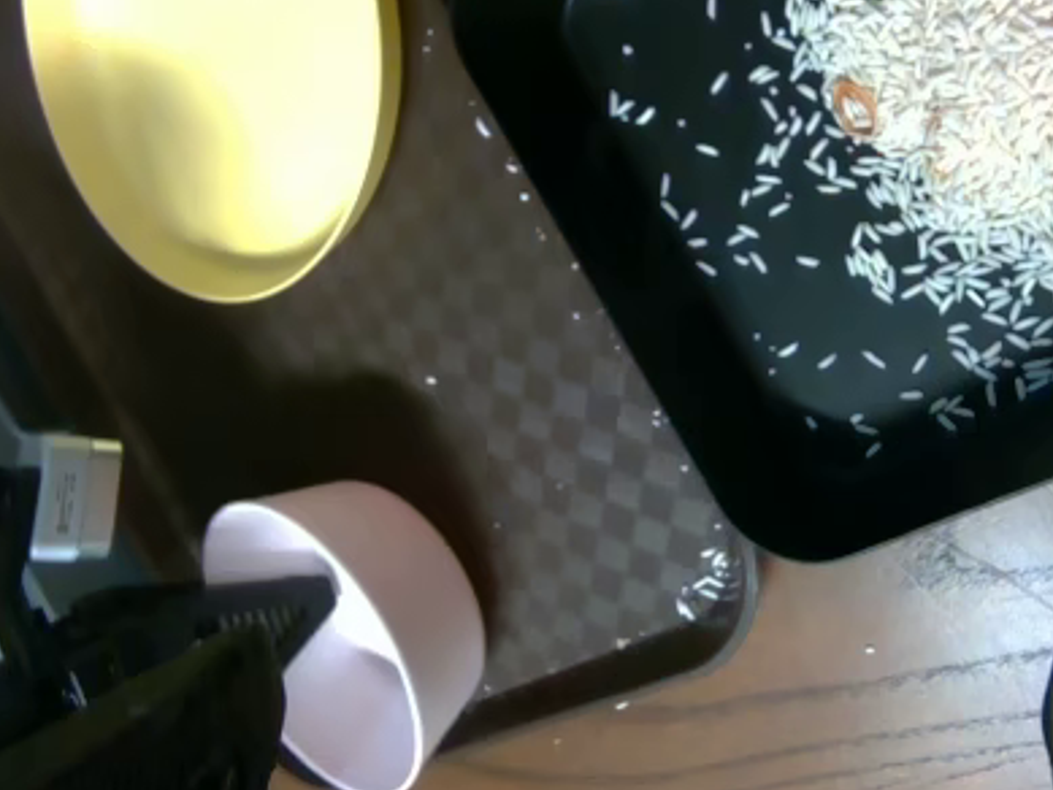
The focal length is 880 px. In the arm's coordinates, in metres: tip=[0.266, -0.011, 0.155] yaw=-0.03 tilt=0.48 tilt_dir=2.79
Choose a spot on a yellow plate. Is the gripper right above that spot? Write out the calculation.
Yellow plate: pixel (212, 28)
Spot straight below the gripper: (925, 359)
Gap right in the picture: about -0.262 m
Gap up in the picture: about 0.094 m
Picture right, in the arm's axes = (cos(yaw), sin(yaw)) = (cos(-0.03), sin(-0.03)) = (1.000, -0.030)
Picture up, in the arm's axes = (-sin(yaw), cos(yaw)) = (0.030, 1.000)
Move = gap right * picture right + gap up * picture up = -0.262 * (1.000, -0.030) + 0.094 * (0.030, 1.000) = (-0.259, 0.102) m
Target = tip + move = (0.266, -0.011) + (-0.259, 0.102) = (0.007, 0.091) m
Distance to move = sqrt((-0.259)^2 + 0.102^2) = 0.278 m
Lined up (within 0.02 m)? 0.278 >= 0.02, so no
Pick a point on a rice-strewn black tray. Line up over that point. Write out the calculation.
Rice-strewn black tray: pixel (818, 501)
Spot straight below the gripper: (925, 359)
Gap right in the picture: about -0.025 m
Gap up in the picture: about -0.043 m
Picture right, in the arm's axes = (cos(yaw), sin(yaw)) = (cos(-0.03), sin(-0.03)) = (1.000, -0.030)
Picture up, in the arm's axes = (-sin(yaw), cos(yaw)) = (0.030, 1.000)
Move = gap right * picture right + gap up * picture up = -0.025 * (1.000, -0.030) + (-0.043) * (0.030, 1.000) = (-0.026, -0.042) m
Target = tip + move = (0.266, -0.011) + (-0.026, -0.042) = (0.240, -0.053) m
Distance to move = sqrt((-0.026)^2 + (-0.042)^2) = 0.049 m
Lined up already (within 0.02 m)? 0.049 >= 0.02, so no
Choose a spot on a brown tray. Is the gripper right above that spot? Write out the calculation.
Brown tray: pixel (429, 374)
Spot straight below the gripper: (925, 359)
Gap right in the picture: about -0.173 m
Gap up in the picture: about -0.027 m
Picture right, in the arm's axes = (cos(yaw), sin(yaw)) = (cos(-0.03), sin(-0.03)) = (1.000, -0.030)
Picture up, in the arm's axes = (-sin(yaw), cos(yaw)) = (0.030, 1.000)
Move = gap right * picture right + gap up * picture up = -0.173 * (1.000, -0.030) + (-0.027) * (0.030, 1.000) = (-0.174, -0.022) m
Target = tip + move = (0.266, -0.011) + (-0.174, -0.022) = (0.092, -0.033) m
Distance to move = sqrt((-0.174)^2 + (-0.022)^2) = 0.175 m
Lined up (within 0.02 m)? 0.175 >= 0.02, so no
